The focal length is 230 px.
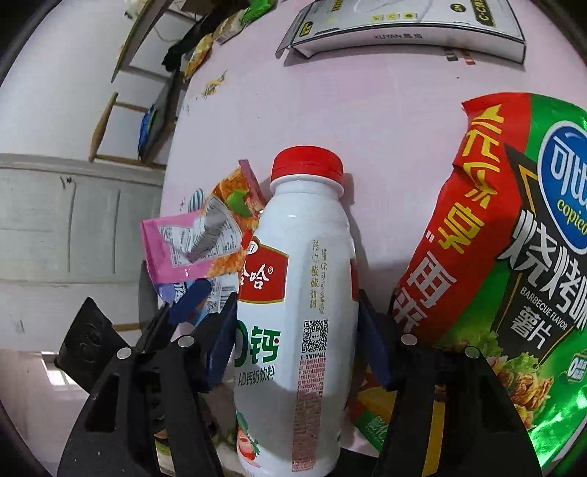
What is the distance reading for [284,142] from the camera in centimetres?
15.5

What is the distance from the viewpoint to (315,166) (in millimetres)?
102

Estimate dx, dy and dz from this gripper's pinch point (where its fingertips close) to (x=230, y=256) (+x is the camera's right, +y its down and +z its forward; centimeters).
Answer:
(-5.7, -2.3, 5.0)

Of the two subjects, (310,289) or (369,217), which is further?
(369,217)

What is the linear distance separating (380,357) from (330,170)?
0.086 meters

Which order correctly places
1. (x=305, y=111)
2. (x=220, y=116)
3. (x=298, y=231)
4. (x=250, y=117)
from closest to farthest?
(x=298, y=231)
(x=305, y=111)
(x=250, y=117)
(x=220, y=116)

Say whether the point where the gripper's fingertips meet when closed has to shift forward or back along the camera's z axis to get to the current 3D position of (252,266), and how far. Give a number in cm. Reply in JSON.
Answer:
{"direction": "back", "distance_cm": 3.5}

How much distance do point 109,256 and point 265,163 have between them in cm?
168.3

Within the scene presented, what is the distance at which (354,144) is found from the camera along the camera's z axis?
12.1 centimetres

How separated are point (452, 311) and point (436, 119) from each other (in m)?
0.098

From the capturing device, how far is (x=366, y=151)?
0.383ft

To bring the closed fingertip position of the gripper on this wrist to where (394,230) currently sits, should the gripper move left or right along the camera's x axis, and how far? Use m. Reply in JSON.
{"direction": "right", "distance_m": 0.047}

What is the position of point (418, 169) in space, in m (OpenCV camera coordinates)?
(0.061, -0.036, 0.099)

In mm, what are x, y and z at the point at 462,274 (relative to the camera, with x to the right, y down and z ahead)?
(75, 16, 83)

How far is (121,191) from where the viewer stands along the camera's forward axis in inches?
48.49

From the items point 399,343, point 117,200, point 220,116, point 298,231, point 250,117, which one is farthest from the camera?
point 117,200

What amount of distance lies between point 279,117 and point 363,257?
125 millimetres

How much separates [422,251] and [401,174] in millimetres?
41

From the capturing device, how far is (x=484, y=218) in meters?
0.076

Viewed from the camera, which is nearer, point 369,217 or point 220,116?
point 369,217

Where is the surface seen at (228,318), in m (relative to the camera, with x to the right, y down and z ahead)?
(-0.031, 0.034, 0.090)

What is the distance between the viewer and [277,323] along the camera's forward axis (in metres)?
0.080

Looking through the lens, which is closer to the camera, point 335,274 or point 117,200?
point 335,274

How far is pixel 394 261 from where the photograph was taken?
0.106 metres

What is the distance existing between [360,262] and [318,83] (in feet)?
0.432

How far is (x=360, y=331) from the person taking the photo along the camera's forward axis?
101 mm

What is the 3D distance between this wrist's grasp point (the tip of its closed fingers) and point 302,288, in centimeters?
4.7
